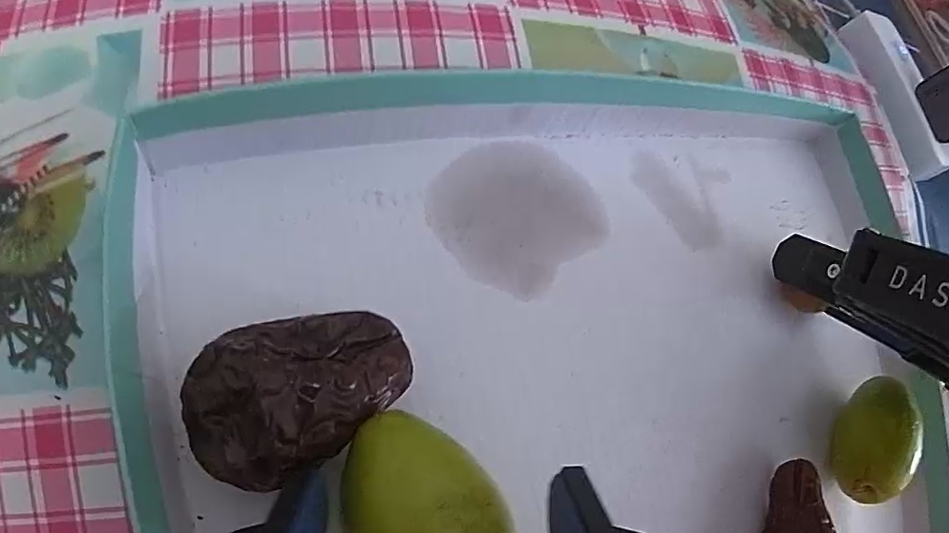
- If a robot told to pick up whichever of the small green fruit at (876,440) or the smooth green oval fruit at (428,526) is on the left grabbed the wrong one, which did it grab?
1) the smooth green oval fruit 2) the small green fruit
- 2)
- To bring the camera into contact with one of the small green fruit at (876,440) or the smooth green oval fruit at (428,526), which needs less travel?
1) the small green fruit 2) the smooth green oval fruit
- 2)
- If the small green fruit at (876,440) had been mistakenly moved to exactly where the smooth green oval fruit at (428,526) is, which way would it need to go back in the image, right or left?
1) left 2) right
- 2)
